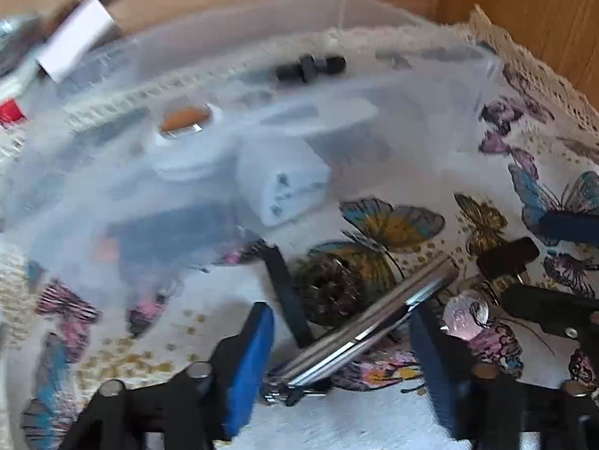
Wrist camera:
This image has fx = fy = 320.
What is the depth value of the silver metal tube? [inches] Leave out the unit. 5
